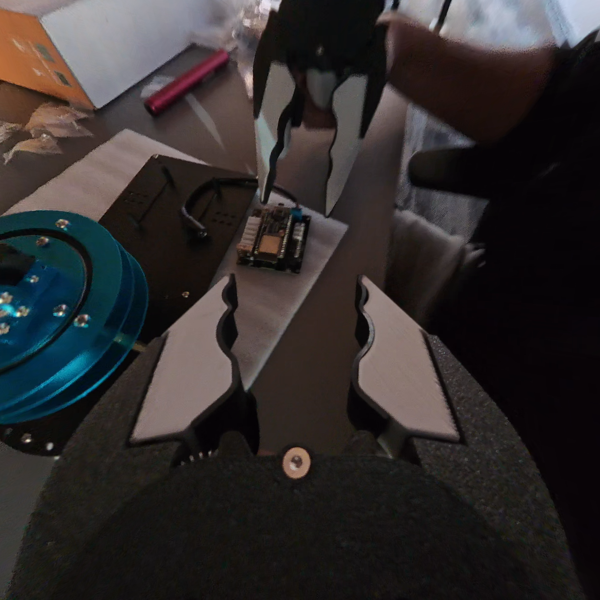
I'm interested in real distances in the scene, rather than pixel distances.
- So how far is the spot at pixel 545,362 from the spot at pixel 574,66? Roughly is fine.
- 30 cm
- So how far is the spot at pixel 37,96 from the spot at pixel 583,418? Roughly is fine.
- 69 cm
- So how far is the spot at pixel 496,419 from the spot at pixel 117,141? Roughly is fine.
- 43 cm
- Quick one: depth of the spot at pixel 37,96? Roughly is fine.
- 35 cm
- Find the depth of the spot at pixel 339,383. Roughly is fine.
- 20 cm
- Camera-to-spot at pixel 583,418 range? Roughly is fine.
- 17 cm
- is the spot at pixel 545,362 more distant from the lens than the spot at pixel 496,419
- yes
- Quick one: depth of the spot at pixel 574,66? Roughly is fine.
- 25 cm
